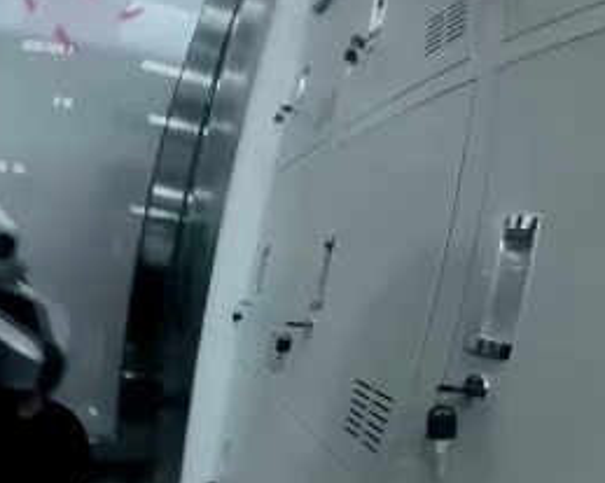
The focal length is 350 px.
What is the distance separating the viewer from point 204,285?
92.8cm

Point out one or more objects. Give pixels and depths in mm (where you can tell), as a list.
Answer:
- dark glass doorway [209,113]
- handle [505,283]: 248 mm

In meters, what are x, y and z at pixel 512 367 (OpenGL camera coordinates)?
(0.152, -0.083, -0.217)

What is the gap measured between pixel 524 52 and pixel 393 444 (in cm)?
39.1

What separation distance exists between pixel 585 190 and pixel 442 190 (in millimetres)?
145

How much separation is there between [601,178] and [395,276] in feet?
0.709

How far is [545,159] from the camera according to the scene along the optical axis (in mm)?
250

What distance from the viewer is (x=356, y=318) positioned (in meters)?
0.420

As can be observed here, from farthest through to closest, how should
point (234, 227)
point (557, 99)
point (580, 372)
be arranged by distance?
point (234, 227)
point (557, 99)
point (580, 372)

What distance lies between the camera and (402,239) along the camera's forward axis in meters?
0.383

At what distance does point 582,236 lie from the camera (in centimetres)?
20.6

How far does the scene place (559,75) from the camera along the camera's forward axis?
25.7 centimetres

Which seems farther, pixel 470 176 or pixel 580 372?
pixel 470 176

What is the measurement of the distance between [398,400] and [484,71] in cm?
34.2

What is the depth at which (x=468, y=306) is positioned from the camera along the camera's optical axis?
0.894 feet

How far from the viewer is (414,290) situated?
0.339 meters

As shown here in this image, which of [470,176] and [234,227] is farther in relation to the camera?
[234,227]

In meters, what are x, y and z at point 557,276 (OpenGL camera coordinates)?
(0.175, -0.015, -0.213)
